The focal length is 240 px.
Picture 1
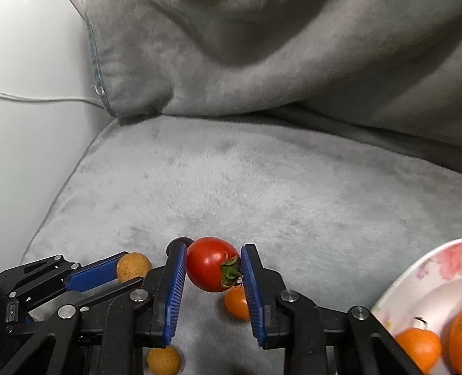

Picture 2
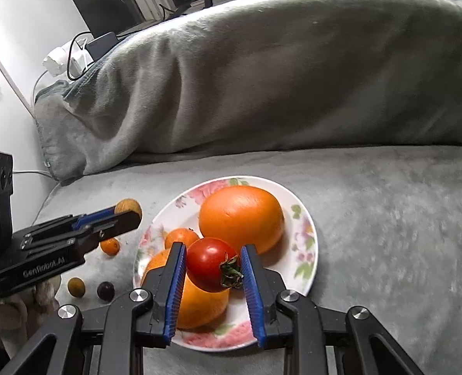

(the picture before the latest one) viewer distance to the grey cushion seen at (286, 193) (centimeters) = 19.3
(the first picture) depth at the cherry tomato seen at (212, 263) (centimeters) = 12.0
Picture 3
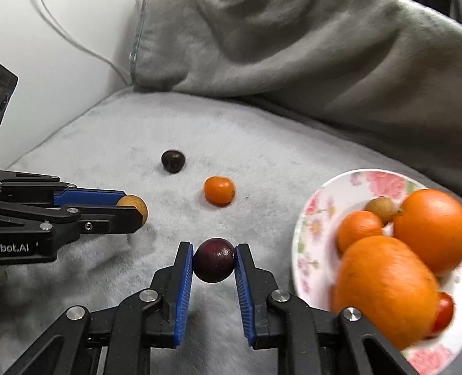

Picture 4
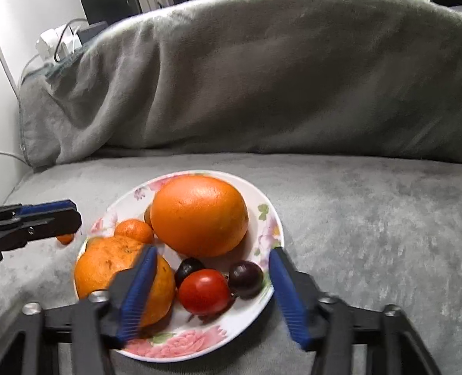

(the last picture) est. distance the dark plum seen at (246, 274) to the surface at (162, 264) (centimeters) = 5.6
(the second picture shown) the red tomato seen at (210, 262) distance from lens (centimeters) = 11.7
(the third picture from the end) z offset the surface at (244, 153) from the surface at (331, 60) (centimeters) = 13.0
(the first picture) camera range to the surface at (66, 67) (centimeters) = 26.0
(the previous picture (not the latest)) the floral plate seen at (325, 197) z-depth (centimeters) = 17.6
